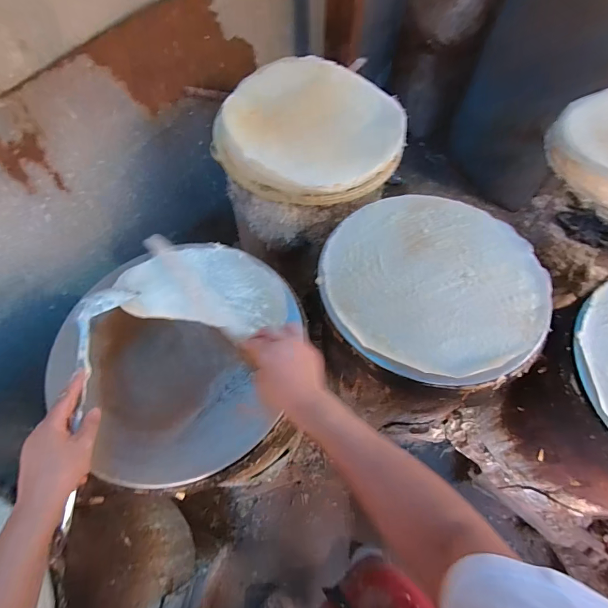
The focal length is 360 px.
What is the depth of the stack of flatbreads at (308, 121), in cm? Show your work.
Edges: (212, 130), (406, 130)
Actual size ≈ 41.0 cm
Apparent size = 406 − 212 = 194 px
Depth = focal length × actual size ÷ apparent size = 360 × 41.0 ÷ 194 = 76.1 cm
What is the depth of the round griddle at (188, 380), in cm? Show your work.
Edges: (63, 322), (302, 322)
Actual size ≈ 35.5 cm
Apparent size = 302 − 63 = 239 px
Depth = focal length × actual size ÷ apparent size = 360 × 35.5 ÷ 239 = 53.5 cm
